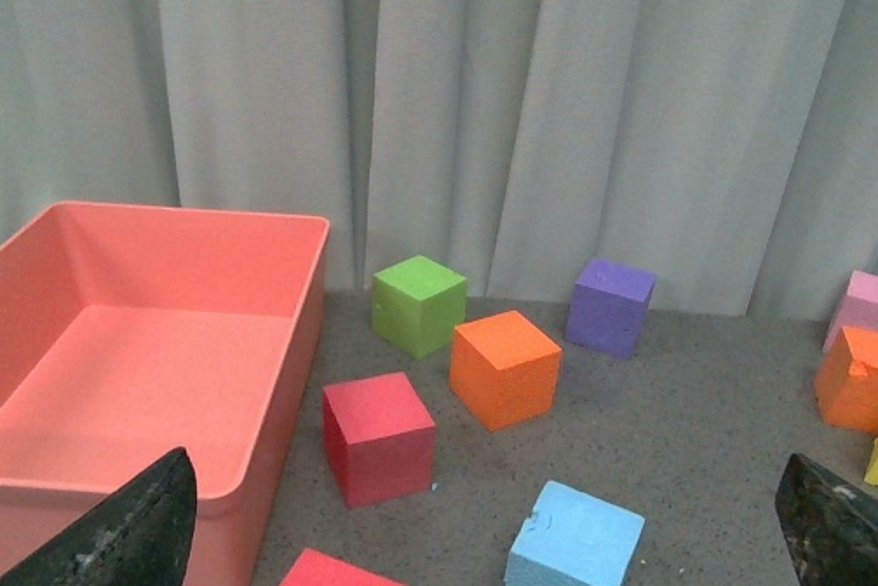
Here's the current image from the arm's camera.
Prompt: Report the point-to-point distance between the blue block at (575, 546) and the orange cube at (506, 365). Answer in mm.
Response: 167

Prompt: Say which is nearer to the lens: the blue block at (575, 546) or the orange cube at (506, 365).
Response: blue block

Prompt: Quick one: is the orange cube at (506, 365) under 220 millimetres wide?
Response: Yes.

